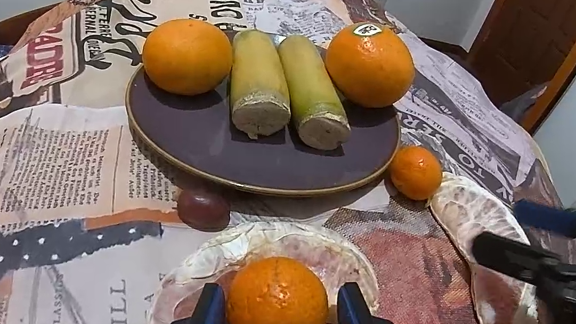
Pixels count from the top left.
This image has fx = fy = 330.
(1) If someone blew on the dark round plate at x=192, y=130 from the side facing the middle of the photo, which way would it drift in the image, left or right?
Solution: Left.
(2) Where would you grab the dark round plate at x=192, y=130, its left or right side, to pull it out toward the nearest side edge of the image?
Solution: Left.
